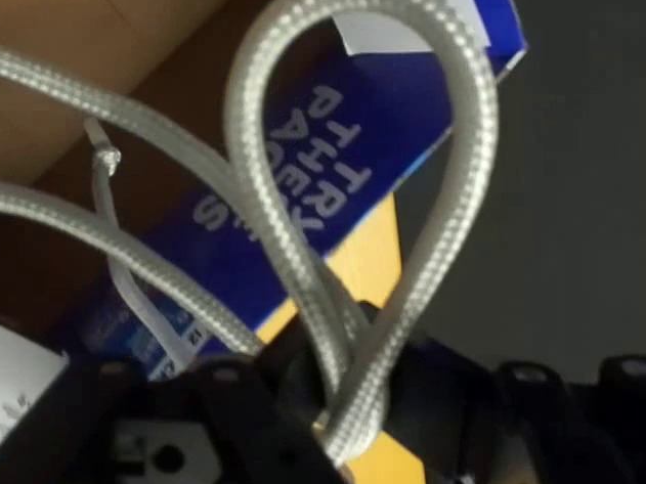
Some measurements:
Q: Point (x=367, y=141): how much farther than point (x=464, y=83)?
a) 28.1 cm
b) 16.2 cm
A: b)
Q: Is point (x=440, y=315) nearer to the camera than point (x=226, y=264), or the other way round?
a) point (x=226, y=264)
b) point (x=440, y=315)
A: a)
Q: Give the depth of point (x=556, y=248) relative to the camera.
a) 369.5 cm
b) 242.0 cm
c) 564.1 cm
d) 861.2 cm
A: b)
Q: Which object has the greater depth, point (x=369, y=368) or point (x=515, y=245)?
a) point (x=515, y=245)
b) point (x=369, y=368)
A: a)
Q: Point (x=556, y=248) from point (x=369, y=368), distance?
a) 355.2 cm
b) 160.2 cm
c) 238.5 cm
A: c)
